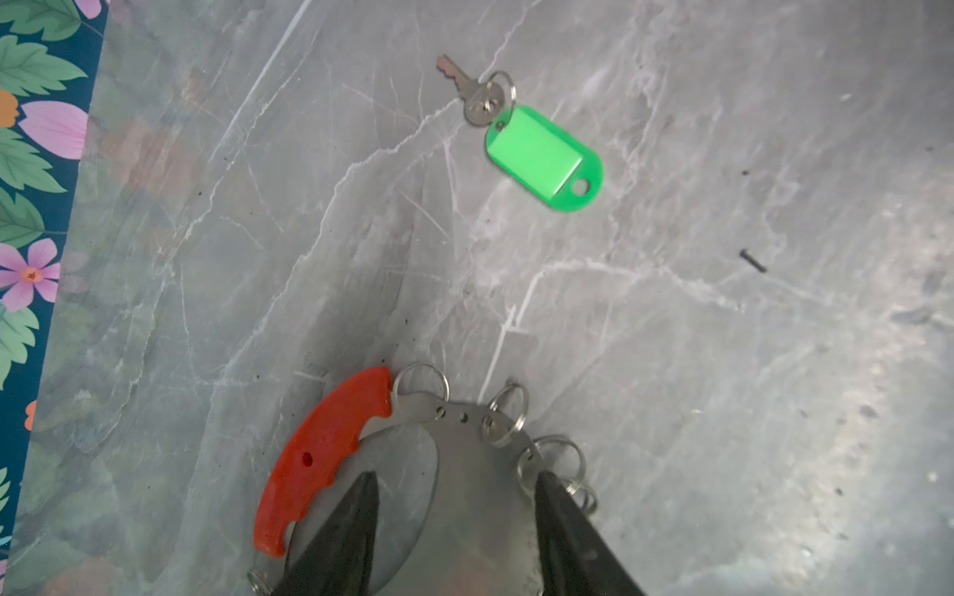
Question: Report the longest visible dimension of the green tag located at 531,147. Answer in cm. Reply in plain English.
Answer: Measured along its longest side, the green tag located at 531,147 is about 4.9 cm.

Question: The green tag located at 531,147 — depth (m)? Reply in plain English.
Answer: The green tag located at 531,147 is at a depth of 0.124 m.

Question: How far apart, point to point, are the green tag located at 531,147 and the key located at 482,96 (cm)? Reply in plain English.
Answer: The green tag located at 531,147 and the key located at 482,96 are 3.2 cm apart.

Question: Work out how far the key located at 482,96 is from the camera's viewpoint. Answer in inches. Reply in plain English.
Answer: The distance from the camera to the key located at 482,96 is 5.3 in.

